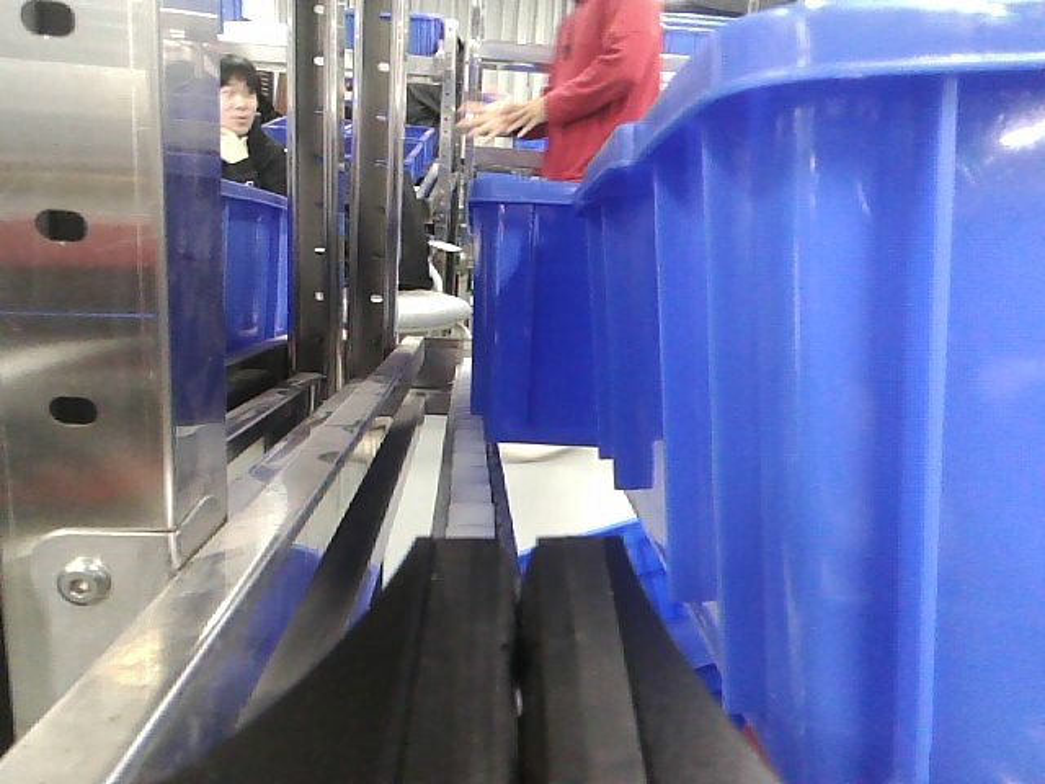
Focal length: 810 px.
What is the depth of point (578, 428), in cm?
53.6
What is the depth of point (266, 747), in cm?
7.2
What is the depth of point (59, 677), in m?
0.249
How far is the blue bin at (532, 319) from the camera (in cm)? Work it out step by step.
True span: about 17.0 cm
Opposite edges: (531, 178), (534, 441)
Span in the image = sqrt((534 - 531)^2 + (441 - 178)^2) = 263 px
Depth = focal length * true span / span in the image = 810 * 17.0 / 263 = 52.4 cm
